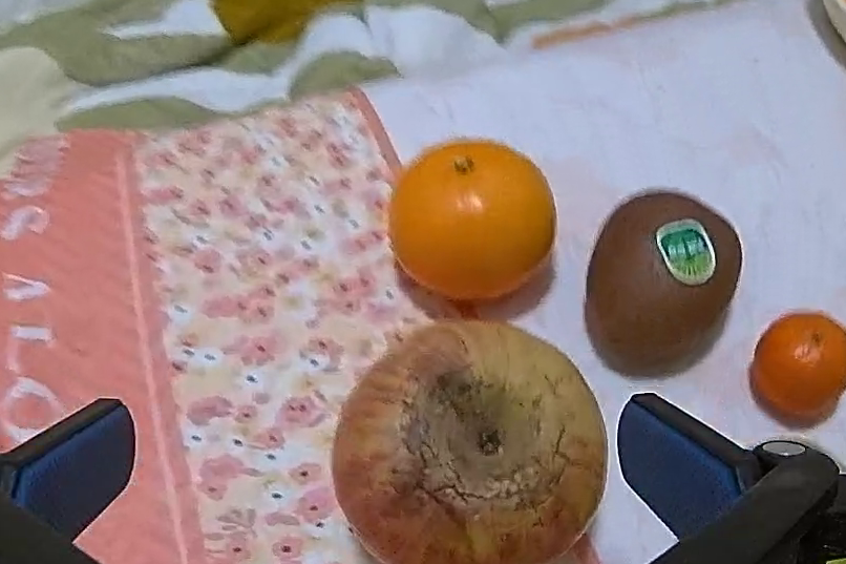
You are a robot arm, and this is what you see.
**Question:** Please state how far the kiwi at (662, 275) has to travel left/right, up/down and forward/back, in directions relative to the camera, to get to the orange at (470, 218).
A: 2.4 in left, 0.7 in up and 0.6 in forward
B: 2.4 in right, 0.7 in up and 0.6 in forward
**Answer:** A

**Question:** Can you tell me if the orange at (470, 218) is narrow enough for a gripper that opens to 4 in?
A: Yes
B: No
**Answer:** A

